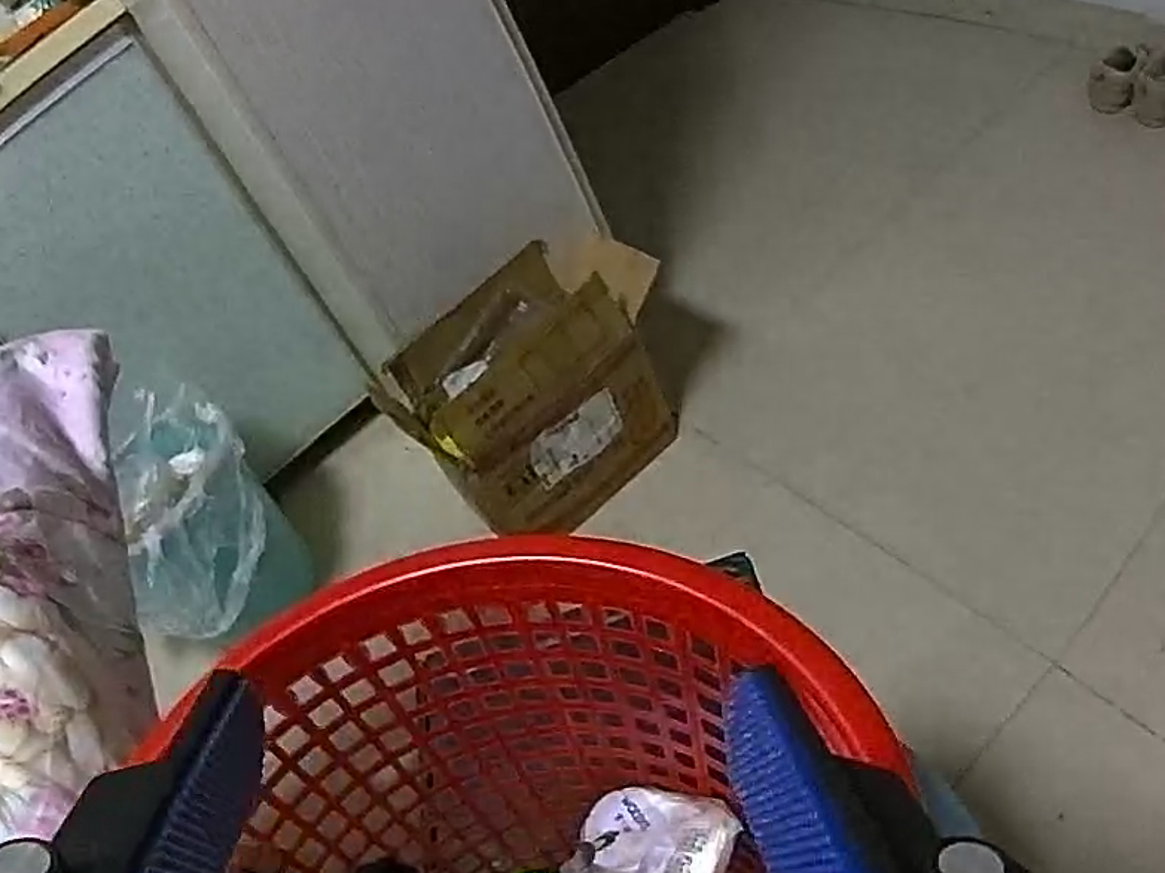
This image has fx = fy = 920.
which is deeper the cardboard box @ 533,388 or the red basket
cardboard box
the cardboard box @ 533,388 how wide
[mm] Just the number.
301
